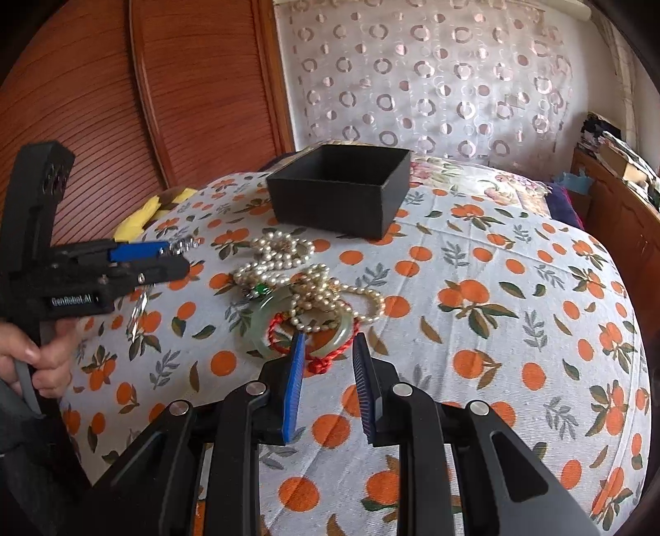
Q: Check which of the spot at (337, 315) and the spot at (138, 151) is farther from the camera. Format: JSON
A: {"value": "spot at (138, 151)"}
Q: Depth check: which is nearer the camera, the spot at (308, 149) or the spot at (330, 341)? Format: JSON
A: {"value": "spot at (330, 341)"}
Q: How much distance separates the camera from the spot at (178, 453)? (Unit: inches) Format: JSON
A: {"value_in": 1.7}
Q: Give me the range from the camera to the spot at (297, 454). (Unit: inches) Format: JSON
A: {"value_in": 4.5}
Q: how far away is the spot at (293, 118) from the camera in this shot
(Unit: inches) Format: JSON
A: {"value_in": 80.8}
